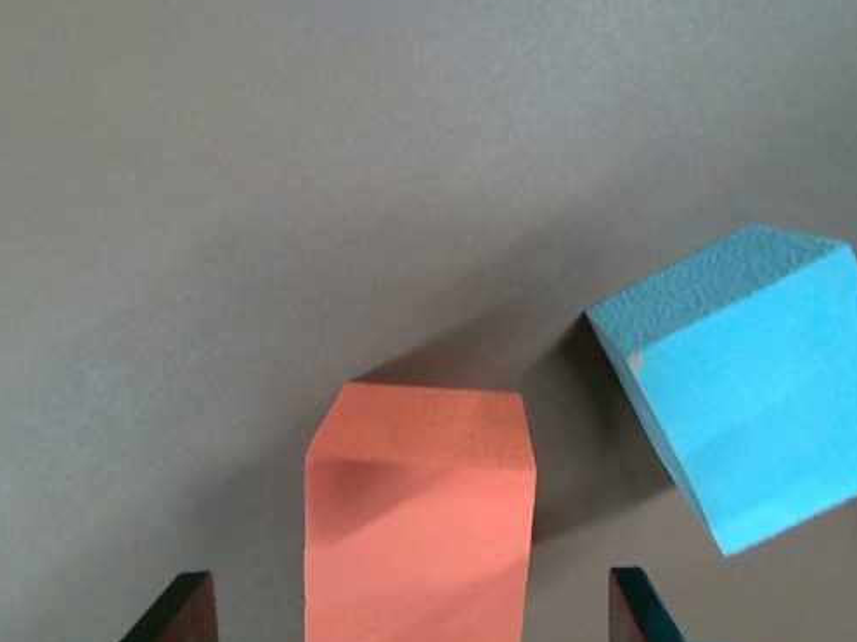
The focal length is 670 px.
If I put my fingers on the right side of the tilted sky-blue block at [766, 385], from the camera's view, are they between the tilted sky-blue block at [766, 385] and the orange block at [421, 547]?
no
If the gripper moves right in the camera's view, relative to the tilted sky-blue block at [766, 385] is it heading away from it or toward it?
toward it
